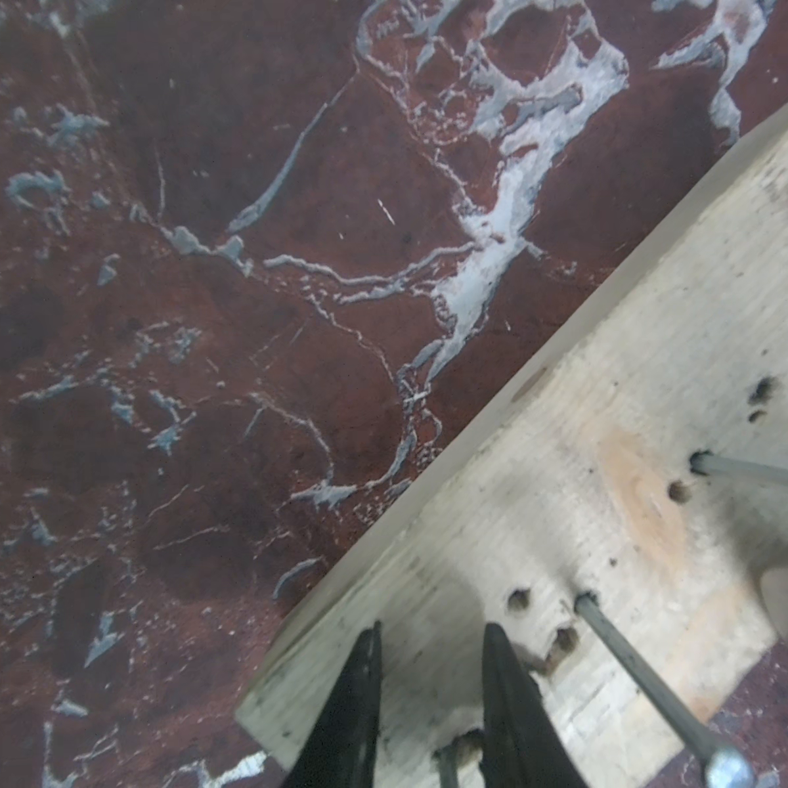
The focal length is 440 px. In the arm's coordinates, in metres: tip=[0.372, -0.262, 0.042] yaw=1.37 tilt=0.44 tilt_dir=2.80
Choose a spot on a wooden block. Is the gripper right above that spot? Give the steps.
Wooden block: at (721, 328)
Going straight down, the gripper lands at: (429, 633)
Gap right in the image ~ 0.067 m
Gap up in the image ~ 0.064 m
Image right, in the arm's axes = (cos(yaw), sin(yaw)) = (cos(1.37), sin(1.37)) = (0.199, 0.980)
Image up, in the arm's axes = (-sin(yaw), cos(yaw)) = (-0.980, 0.199)
Move = gap right * image right + gap up * image up = 0.067 * (0.199, 0.980) + 0.064 * (-0.980, 0.199) = (-0.049, 0.078) m
Target = tip + move = (0.372, -0.262) + (-0.049, 0.078) = (0.323, -0.184) m
Length of the move = sqrt((-0.049)**2 + 0.078**2) = 0.092 m
Lined up (within 0.02 m)? 0.092 >= 0.02, so no
